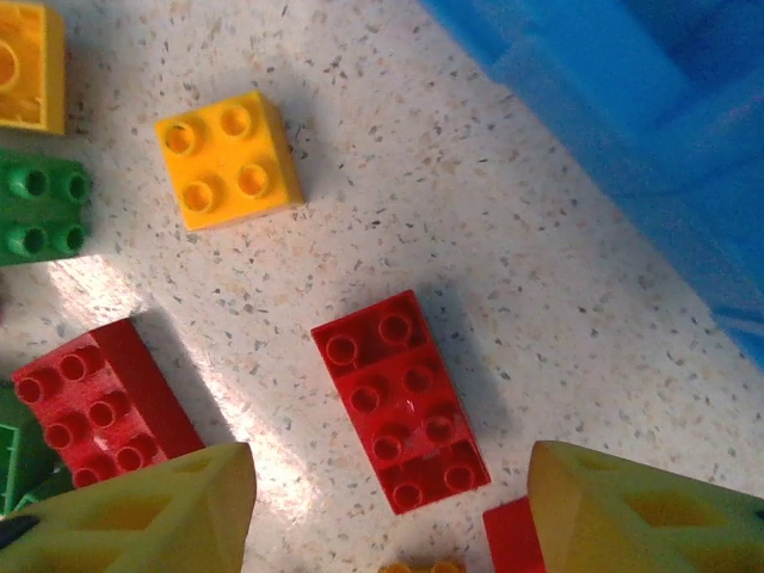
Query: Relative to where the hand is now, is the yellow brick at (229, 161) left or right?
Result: For the yellow brick at (229, 161), it's left.
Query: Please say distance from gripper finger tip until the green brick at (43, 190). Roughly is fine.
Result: 5 inches, roughly.
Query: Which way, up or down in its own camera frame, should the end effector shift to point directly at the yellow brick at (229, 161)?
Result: Up, in the image.
